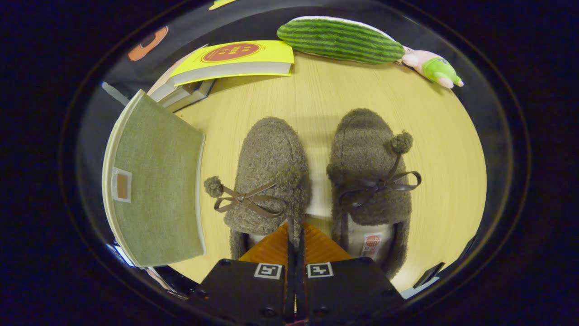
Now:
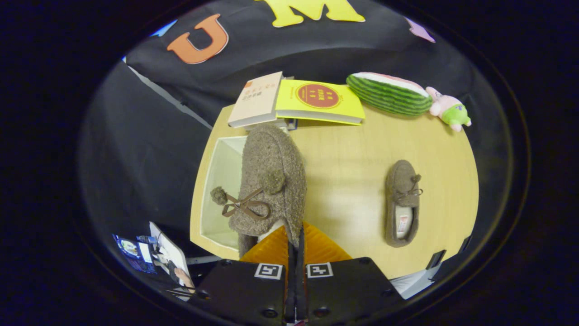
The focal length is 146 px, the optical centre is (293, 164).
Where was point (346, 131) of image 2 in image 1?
[267, 86]
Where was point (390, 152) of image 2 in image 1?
[339, 104]
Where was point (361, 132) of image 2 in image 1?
[290, 84]
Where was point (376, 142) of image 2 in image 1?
[313, 93]
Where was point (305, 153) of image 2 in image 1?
[206, 124]
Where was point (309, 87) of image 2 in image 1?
[224, 47]
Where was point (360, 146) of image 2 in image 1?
[283, 101]
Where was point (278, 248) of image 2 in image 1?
on the gripper
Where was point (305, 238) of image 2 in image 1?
on the gripper
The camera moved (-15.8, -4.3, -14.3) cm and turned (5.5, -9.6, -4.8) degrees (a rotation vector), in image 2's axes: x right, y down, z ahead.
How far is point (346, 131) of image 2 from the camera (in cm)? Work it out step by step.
Match in image 1: (267, 86)
Lens distortion: too large to triangulate
Depth ≈ 41.5 cm
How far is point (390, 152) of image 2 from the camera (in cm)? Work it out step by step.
Match in image 1: (339, 104)
Lens distortion: too large to triangulate
Depth ≈ 34.5 cm
